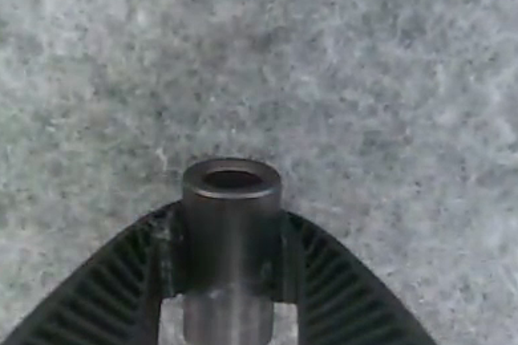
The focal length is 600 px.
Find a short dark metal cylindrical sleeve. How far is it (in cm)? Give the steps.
Position in the image: (233, 195)
Edge pixels: (187, 259), (274, 259)
Apparent size = 274 − 187 = 87 px
Physical size ≈ 1.7 cm
Depth = focal length × physical size ÷ apparent size = 600 × 1.7 ÷ 87 = 11.7 cm
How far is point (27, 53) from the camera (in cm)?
12.3
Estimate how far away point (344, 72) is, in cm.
12.3
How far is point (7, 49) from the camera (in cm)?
12.3
